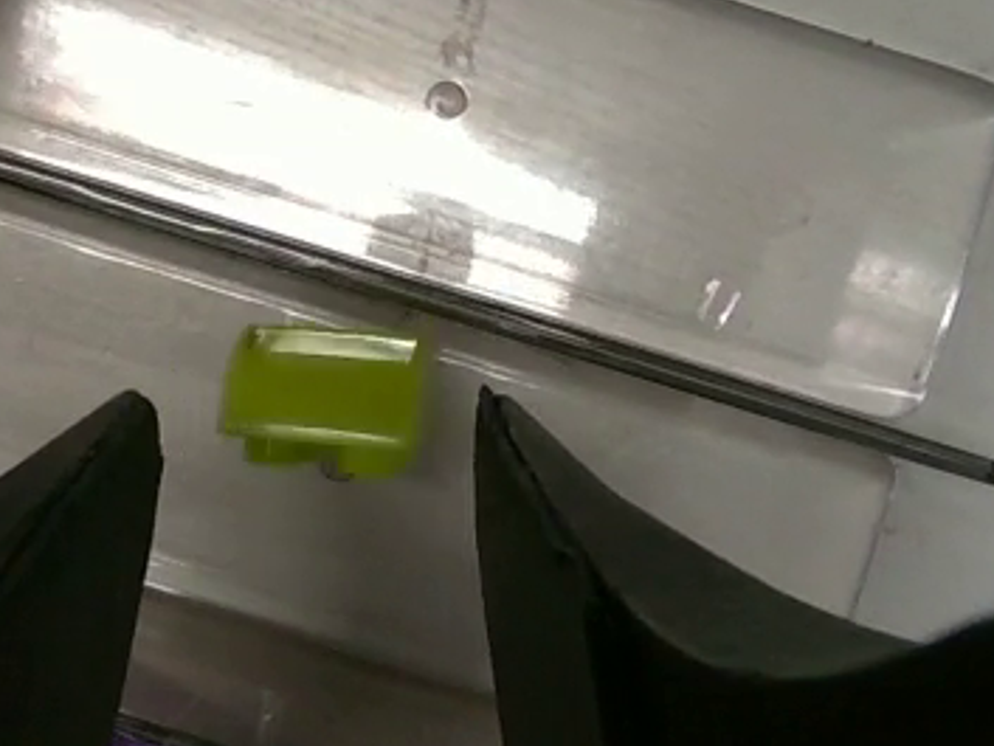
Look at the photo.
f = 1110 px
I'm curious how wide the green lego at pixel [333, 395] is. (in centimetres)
2.5 centimetres
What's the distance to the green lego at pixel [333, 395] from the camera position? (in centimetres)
21.0 centimetres
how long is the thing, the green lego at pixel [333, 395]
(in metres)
0.038 metres
